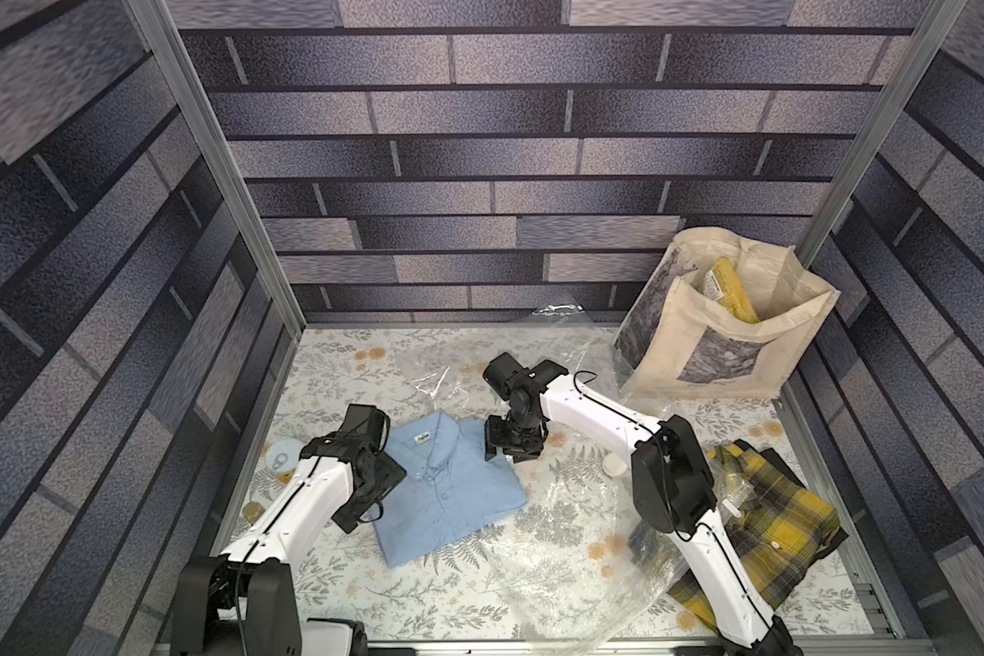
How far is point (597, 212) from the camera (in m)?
1.035
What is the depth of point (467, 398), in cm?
105.3
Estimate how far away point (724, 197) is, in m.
1.012
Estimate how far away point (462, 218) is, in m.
1.048
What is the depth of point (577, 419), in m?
0.689
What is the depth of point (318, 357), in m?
1.170
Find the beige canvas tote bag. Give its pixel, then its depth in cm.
(705, 313), 89.1 cm
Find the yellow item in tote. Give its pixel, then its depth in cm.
(720, 284), 99.1 cm
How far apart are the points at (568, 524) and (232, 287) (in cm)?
81.5
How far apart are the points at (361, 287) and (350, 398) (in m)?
0.281
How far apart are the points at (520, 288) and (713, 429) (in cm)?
54.6
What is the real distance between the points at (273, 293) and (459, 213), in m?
0.493
